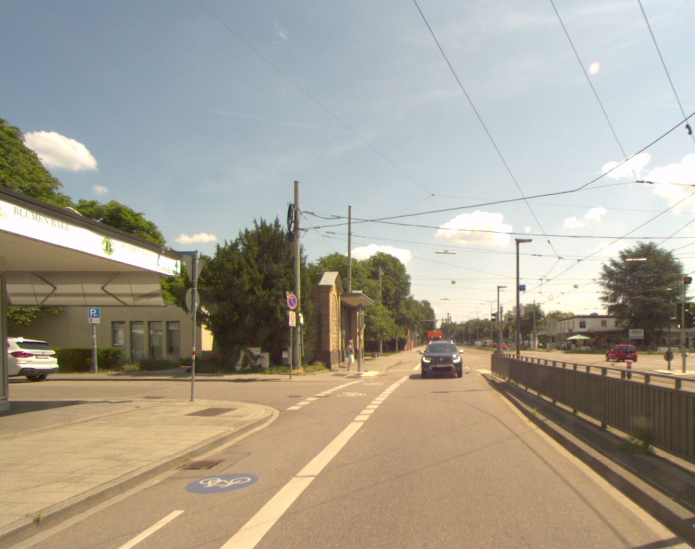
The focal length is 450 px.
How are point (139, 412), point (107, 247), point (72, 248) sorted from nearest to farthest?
point (72, 248) < point (107, 247) < point (139, 412)

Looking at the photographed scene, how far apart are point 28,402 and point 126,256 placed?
592cm

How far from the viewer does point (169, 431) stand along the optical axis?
866 centimetres

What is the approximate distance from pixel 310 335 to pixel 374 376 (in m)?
3.78

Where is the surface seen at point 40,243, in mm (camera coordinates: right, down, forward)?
(-4670, -380, 8399)

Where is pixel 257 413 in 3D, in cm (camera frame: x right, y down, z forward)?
(-201, 325, 1079)

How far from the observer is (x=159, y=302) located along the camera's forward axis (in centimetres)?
1221

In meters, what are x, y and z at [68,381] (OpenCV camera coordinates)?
(-10.61, 4.37, 19.80)

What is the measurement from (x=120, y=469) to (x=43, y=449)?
78.2 inches

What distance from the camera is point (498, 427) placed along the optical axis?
300 inches

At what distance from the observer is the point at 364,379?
20.1 metres

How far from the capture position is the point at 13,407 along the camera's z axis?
11.8 metres

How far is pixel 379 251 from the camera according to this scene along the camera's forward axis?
64.1 metres

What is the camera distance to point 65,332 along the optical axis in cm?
2794

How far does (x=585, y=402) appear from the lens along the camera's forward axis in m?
6.72

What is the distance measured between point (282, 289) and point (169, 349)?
30.8ft

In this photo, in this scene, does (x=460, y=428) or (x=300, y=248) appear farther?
(x=300, y=248)

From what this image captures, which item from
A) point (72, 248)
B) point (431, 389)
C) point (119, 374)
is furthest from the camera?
point (119, 374)

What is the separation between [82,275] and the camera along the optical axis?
468 inches

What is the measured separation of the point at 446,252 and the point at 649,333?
55.5m

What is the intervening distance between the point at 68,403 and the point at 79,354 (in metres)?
10.5

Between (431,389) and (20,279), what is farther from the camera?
(431,389)

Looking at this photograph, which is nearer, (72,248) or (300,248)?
(72,248)
